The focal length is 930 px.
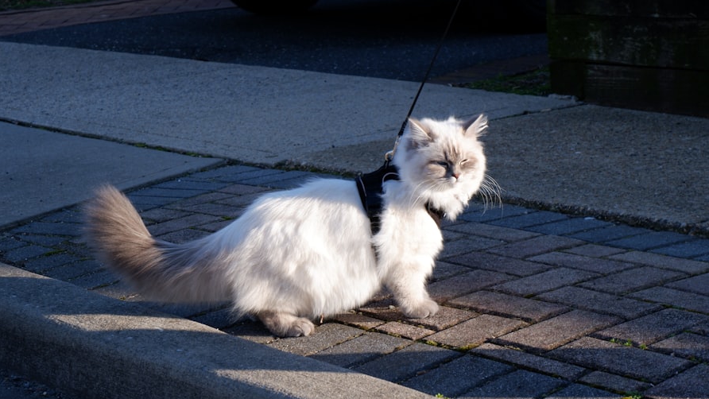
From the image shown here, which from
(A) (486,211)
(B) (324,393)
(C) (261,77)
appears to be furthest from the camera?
(C) (261,77)

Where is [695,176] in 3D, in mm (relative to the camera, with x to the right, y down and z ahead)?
(1756, -116, 4800)

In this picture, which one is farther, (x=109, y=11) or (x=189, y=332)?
(x=109, y=11)

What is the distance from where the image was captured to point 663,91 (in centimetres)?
632

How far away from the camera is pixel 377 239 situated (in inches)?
125

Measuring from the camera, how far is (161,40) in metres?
10.1

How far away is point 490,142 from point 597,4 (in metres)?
1.58

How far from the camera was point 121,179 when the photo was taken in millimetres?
5171

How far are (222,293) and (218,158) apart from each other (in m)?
2.50

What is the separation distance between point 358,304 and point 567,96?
158 inches

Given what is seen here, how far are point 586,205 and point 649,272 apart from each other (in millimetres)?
850

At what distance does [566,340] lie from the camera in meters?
3.05

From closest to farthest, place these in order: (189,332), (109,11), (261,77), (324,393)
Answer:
(324,393) → (189,332) → (261,77) → (109,11)

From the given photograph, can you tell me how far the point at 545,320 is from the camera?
3.23 metres

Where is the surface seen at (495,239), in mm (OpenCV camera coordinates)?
(627, 179, 4139)

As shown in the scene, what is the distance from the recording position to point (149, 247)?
3248mm

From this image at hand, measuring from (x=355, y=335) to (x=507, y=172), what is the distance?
209 cm

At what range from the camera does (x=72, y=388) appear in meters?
3.12

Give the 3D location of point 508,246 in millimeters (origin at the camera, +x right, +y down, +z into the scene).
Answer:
(665, 205, 4026)

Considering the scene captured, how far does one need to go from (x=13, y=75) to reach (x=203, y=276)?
5.76 m

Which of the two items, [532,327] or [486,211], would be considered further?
[486,211]

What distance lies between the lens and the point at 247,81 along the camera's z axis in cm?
770

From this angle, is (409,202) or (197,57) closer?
(409,202)
